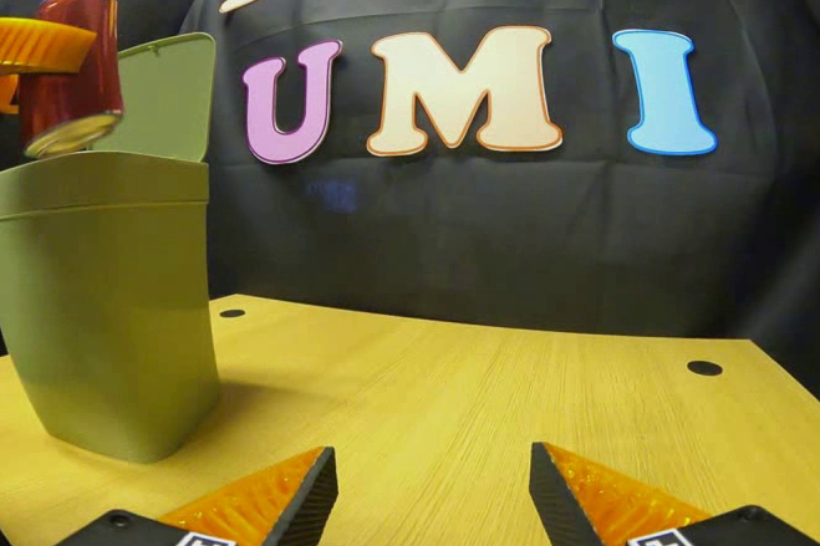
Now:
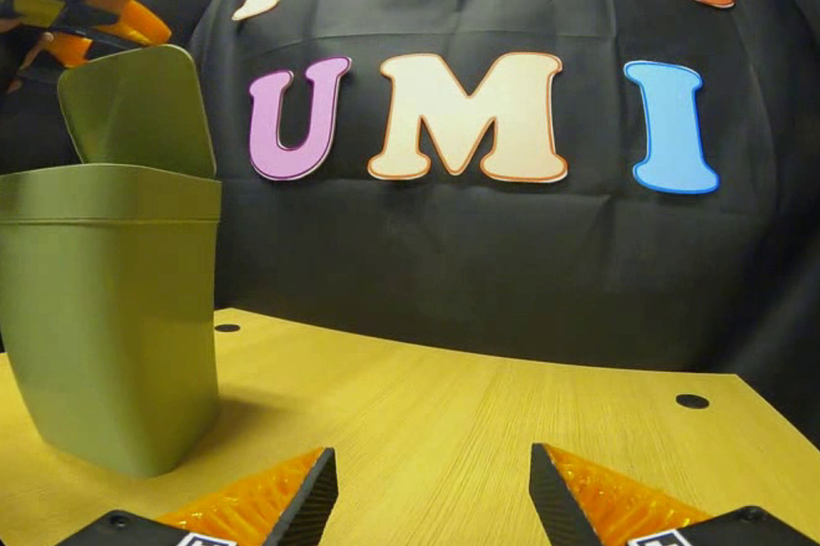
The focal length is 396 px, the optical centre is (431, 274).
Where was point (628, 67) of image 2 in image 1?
[618, 36]
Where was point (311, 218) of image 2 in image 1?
[312, 198]
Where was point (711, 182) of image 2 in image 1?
[708, 142]
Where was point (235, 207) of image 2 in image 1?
[235, 192]
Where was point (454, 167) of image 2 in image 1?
[451, 140]
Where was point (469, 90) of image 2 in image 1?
[461, 65]
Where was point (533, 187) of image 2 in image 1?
[530, 156]
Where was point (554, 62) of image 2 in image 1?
[543, 34]
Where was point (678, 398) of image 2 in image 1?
[690, 365]
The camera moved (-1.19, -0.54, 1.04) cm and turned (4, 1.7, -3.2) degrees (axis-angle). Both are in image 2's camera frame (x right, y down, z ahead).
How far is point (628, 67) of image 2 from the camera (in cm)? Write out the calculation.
Match in image 1: (618, 36)
Lens distortion: too large to triangulate
Estimated depth ≈ 57.3 cm
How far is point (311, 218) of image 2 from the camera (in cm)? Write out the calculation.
Match in image 1: (312, 198)
Lens distortion: too large to triangulate
Estimated depth ≈ 80.4 cm
